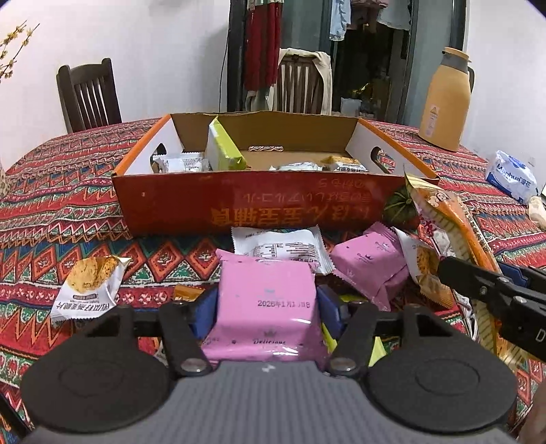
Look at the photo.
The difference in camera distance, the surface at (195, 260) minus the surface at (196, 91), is -139.9 centimetres.
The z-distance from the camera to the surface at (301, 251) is 19.8 centimetres.
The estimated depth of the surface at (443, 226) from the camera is 13.7 centimetres.
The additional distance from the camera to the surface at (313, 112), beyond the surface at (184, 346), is 153.5 centimetres.
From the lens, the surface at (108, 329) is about 7.6 centimetres away.
